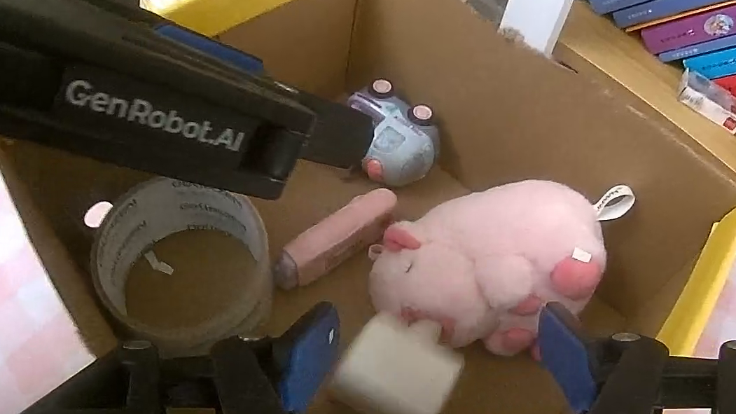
Depth of the pig at [494, 261] from the viewer? A rough figure will do. 22 cm
Locate any box and estimate the distance from the camera (centimeters). [510, 113], 26 cm
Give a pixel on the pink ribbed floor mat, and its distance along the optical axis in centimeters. Pink ribbed floor mat not visible
